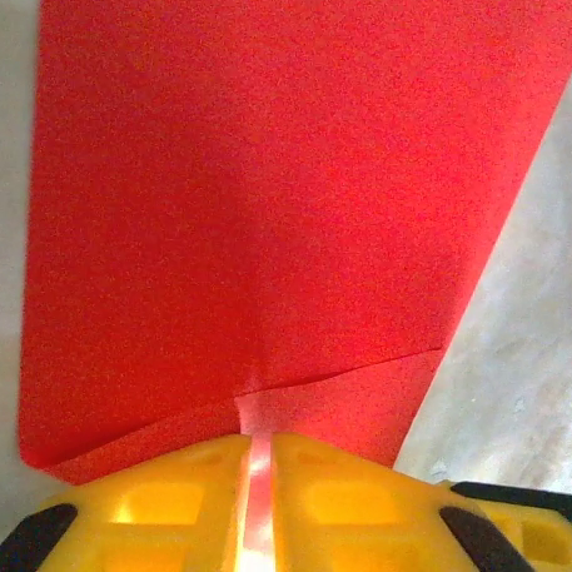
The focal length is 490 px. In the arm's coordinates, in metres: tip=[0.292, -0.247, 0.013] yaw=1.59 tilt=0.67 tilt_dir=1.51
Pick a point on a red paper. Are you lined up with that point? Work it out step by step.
Red paper: pixel (283, 158)
Spot straight below the gripper: (250, 449)
Offset right in the image ~ 0.005 m
Offset up in the image ~ 0.056 m
Image right, in the arm's axes = (cos(yaw), sin(yaw)) = (cos(1.59), sin(1.59)) = (-0.019, 1.000)
Image up, in the arm's axes = (-sin(yaw), cos(yaw)) = (-1.000, -0.019)
Move = offset right * image right + offset up * image up = 0.005 * (-0.019, 1.000) + 0.056 * (-1.000, -0.019) = (-0.056, 0.004) m
Target = tip + move = (0.292, -0.247) + (-0.056, 0.004) = (0.236, -0.243) m
Length of the move = sqrt((-0.056)**2 + 0.004**2) = 0.056 m
Lined up (within 0.02 m)? 0.056 >= 0.02, so no
